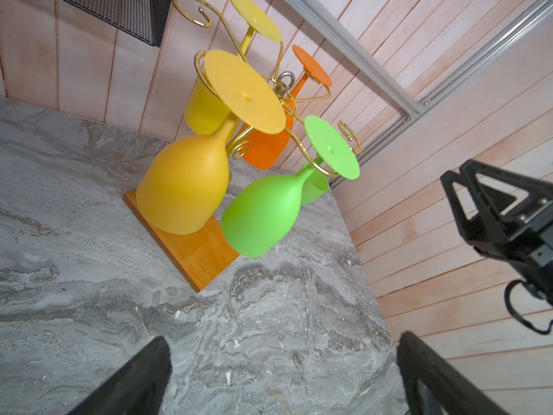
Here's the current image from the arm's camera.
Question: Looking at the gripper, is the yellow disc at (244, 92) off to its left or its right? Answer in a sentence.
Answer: The yellow disc at (244, 92) is positioned to the gripper's left.

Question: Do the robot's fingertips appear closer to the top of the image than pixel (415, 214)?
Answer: No.

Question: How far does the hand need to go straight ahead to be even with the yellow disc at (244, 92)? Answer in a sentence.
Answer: For the fingertips to be even with the yellow disc at (244, 92), the arm must advance 13.9 centimeters.

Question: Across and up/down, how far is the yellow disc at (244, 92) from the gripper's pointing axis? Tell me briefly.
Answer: Shift 3.0 centimeters left and 8.4 centimeters up.

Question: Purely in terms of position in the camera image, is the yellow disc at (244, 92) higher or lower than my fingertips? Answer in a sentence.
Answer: The yellow disc at (244, 92) is higher in the camera image.

